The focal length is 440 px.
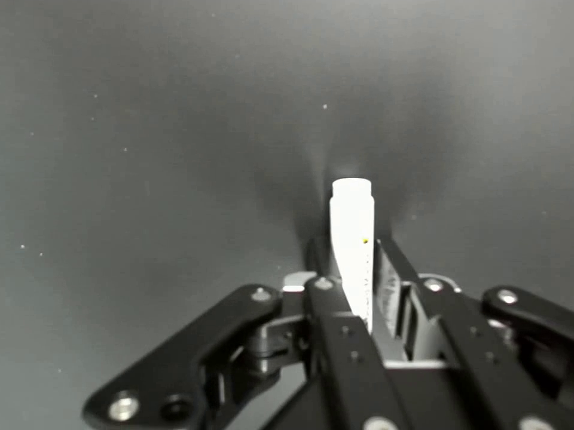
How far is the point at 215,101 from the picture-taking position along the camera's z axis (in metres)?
0.160

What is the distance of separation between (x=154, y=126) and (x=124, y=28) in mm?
35

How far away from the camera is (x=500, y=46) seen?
0.500ft

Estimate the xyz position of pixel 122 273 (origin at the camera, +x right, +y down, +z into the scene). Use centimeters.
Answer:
(-6.9, 2.5, 18.3)

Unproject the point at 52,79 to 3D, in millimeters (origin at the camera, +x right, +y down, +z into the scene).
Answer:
(-86, -50, 159)

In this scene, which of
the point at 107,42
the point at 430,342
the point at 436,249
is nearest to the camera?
the point at 430,342

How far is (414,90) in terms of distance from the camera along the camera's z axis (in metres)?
0.157

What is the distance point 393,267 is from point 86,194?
0.120m

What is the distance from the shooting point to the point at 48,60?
157mm

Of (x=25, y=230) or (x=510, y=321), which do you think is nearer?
(x=510, y=321)

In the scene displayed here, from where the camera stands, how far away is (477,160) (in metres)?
0.165

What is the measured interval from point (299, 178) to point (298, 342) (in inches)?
2.66

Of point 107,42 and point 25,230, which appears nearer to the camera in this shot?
point 107,42

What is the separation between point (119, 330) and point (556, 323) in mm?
164

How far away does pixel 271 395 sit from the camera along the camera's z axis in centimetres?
20.0

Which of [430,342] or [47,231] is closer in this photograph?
[430,342]

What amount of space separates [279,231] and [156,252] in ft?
0.169

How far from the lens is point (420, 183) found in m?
0.168

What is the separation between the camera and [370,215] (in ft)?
0.506

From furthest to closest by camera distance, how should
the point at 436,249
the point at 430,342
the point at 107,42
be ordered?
the point at 436,249 → the point at 107,42 → the point at 430,342

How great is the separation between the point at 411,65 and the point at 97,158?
12.1 centimetres

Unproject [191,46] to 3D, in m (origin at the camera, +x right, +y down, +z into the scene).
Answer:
(-0.034, -0.060, 0.154)

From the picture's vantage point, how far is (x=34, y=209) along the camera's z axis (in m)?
0.175
